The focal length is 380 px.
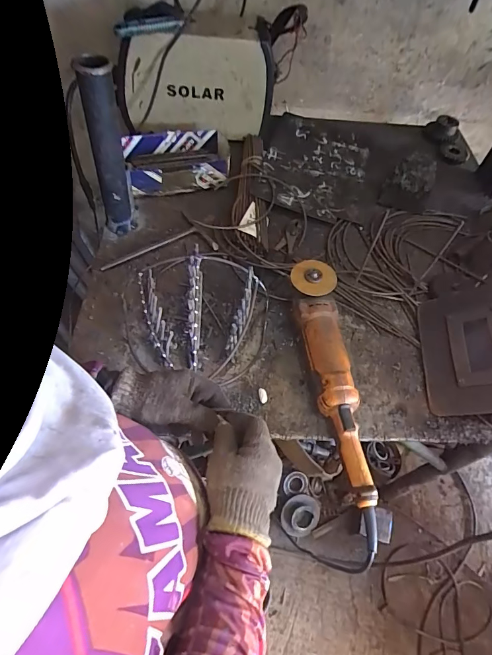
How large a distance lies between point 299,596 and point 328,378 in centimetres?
97.9

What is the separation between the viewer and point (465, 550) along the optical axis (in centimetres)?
125.4

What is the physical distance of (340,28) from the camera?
2.950 feet

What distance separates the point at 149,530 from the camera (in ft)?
0.955

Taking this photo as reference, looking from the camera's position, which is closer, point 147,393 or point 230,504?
point 230,504

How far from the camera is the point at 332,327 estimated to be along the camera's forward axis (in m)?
0.592

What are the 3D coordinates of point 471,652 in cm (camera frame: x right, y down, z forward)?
(67.3, 96.8, 112.8)

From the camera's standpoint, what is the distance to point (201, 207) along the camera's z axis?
81.8 cm

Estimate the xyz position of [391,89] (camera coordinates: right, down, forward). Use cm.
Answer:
(39.7, -64.8, 103.0)

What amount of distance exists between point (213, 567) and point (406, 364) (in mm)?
452

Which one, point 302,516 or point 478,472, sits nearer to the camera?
point 302,516

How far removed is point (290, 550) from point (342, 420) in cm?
91.7

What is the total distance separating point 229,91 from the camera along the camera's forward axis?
0.836m

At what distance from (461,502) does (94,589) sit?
4.989 feet

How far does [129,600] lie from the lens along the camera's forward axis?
23.1 cm

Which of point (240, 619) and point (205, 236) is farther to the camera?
point (205, 236)

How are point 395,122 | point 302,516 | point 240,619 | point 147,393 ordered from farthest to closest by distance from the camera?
point 302,516 > point 395,122 > point 147,393 > point 240,619

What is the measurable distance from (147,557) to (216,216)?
669 mm

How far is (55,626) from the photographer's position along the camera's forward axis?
0.180 meters

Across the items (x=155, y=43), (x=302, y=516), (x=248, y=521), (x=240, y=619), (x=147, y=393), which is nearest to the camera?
(x=240, y=619)

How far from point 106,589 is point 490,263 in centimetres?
83.0

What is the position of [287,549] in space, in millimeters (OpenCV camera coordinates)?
(136, 720, 1226)

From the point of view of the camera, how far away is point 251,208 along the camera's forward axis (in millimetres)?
780
